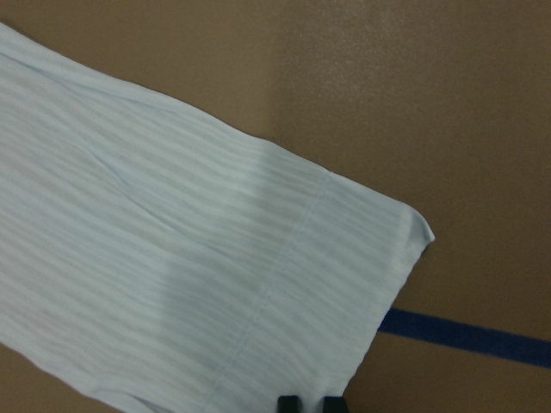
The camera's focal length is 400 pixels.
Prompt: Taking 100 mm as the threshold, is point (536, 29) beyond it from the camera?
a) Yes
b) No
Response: a) Yes

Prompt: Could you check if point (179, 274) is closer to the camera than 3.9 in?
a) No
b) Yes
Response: a) No

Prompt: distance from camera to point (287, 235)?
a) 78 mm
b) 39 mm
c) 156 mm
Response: c) 156 mm

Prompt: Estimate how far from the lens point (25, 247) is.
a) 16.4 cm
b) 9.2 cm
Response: a) 16.4 cm

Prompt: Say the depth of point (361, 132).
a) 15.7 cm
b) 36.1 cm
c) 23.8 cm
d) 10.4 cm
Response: a) 15.7 cm

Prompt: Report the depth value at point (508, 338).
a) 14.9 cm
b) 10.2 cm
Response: a) 14.9 cm

